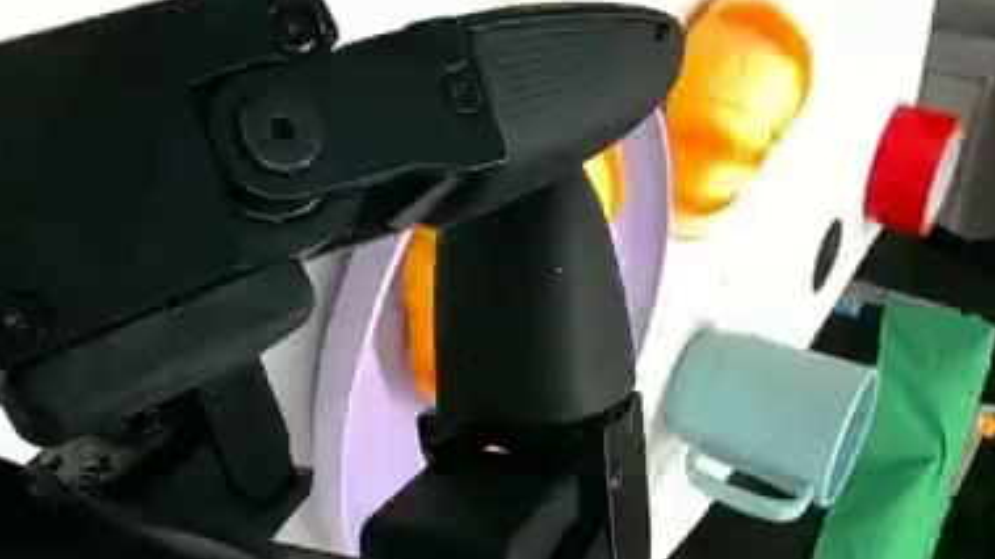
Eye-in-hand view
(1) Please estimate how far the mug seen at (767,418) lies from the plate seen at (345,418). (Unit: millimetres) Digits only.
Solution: 323
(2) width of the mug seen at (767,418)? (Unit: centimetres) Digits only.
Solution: 11.6
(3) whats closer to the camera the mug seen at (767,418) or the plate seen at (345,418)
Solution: plate
